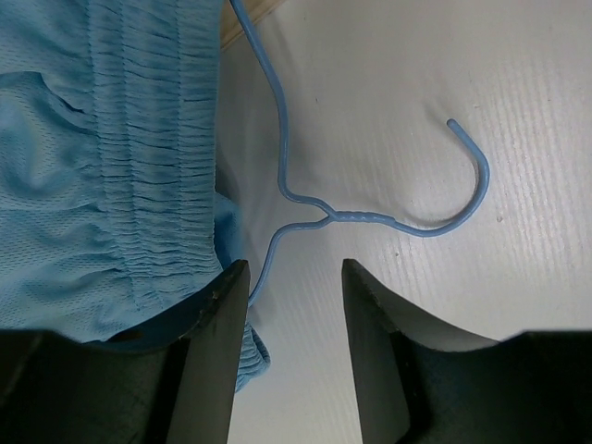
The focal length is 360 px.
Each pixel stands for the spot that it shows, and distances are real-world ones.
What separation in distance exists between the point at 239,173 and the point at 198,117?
0.062m

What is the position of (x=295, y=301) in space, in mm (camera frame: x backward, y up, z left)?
(-218, -50, 0)

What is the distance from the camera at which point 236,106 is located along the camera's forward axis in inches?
7.34

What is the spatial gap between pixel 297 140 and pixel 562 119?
120mm

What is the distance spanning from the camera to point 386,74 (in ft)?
0.530

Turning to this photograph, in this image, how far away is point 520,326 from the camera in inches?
7.59

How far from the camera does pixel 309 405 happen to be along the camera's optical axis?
0.805 feet

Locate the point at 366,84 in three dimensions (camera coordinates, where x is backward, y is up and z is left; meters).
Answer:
(-0.165, 0.062, -0.033)

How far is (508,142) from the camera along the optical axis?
0.161m

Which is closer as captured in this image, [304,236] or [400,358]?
[400,358]

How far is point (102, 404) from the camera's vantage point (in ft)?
0.151

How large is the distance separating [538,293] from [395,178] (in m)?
0.097

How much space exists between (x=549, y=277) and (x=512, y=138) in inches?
2.97

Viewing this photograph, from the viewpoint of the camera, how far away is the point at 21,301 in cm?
14.8

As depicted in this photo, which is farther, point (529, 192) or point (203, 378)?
point (529, 192)

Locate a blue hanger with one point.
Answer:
(331, 215)

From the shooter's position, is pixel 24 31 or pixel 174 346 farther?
pixel 24 31

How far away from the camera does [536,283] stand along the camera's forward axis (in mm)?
181
